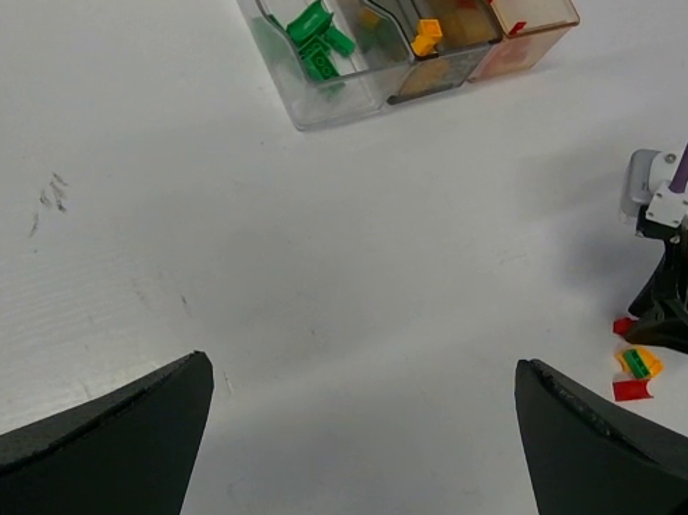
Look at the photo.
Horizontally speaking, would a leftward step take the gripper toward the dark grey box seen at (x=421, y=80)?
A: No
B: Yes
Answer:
A
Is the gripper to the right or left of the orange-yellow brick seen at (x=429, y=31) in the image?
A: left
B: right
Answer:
A
